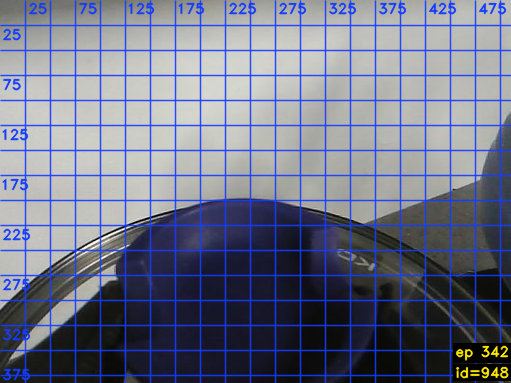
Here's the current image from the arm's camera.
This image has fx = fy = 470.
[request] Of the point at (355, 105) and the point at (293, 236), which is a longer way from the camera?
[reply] point at (355, 105)
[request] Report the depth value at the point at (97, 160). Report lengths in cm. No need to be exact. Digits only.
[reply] 32
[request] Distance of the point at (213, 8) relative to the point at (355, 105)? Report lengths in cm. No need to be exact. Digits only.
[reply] 17
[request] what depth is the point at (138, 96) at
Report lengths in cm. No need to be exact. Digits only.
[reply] 31
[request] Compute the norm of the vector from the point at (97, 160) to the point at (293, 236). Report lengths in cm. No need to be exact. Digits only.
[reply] 24
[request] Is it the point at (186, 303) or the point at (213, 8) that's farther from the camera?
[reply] point at (213, 8)
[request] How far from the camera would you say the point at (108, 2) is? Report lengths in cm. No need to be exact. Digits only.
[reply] 27
